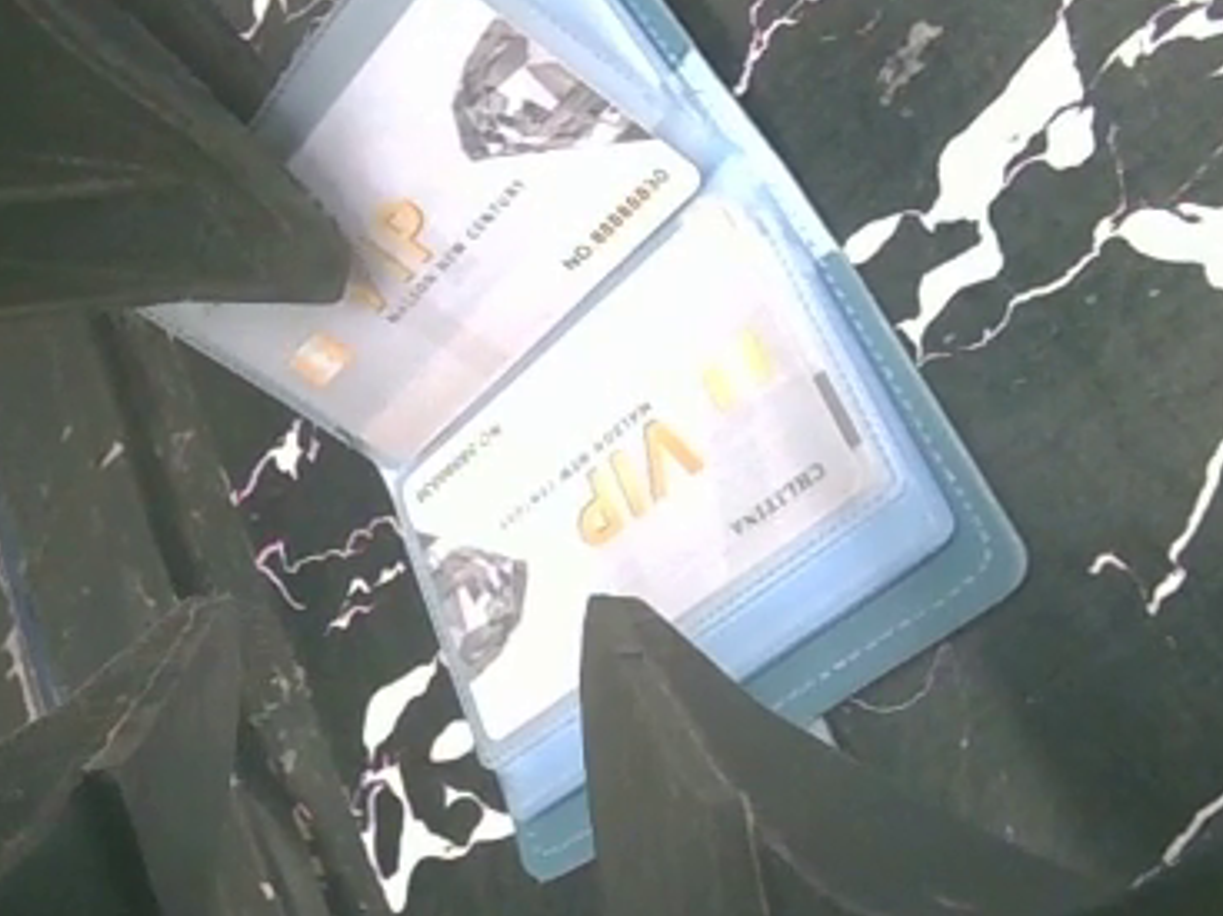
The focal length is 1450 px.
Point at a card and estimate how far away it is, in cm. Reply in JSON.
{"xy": [498, 188], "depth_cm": 24.0}
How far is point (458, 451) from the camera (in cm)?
26.6
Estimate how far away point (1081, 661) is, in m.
0.19
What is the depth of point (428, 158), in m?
0.24
